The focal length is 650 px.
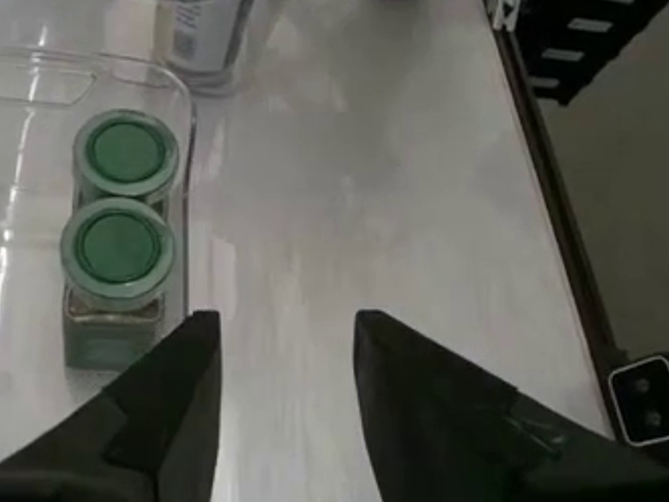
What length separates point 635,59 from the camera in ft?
6.910

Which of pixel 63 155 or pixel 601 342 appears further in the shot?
pixel 601 342

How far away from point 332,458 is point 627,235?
1568 millimetres

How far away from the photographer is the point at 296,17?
1.629ft

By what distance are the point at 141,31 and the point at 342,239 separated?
204 millimetres

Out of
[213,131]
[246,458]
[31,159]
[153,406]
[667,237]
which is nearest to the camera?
[153,406]

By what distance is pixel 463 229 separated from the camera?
45.1cm

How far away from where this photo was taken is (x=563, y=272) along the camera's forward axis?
46.2cm

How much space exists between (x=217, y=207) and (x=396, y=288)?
0.120m

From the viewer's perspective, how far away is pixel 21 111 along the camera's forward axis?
379 millimetres

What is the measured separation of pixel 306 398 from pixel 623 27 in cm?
59.5

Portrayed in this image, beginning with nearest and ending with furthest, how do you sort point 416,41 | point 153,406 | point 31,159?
point 153,406 < point 31,159 < point 416,41

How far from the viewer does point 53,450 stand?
2.33 inches

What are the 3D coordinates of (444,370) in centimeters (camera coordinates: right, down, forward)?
(1.3, 1.5, 8.5)

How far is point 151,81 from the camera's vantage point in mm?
420

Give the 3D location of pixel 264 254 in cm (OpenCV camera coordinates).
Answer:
(-4.3, 0.2, 39.1)

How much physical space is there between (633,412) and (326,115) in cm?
26.2

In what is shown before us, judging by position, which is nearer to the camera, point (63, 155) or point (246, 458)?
point (246, 458)

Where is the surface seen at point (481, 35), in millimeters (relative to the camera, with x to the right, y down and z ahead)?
(119, -180, 557)

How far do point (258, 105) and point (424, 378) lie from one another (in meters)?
0.385

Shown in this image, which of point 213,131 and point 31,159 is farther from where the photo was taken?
point 213,131

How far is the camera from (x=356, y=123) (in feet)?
1.525

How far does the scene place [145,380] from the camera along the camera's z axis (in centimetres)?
7.6
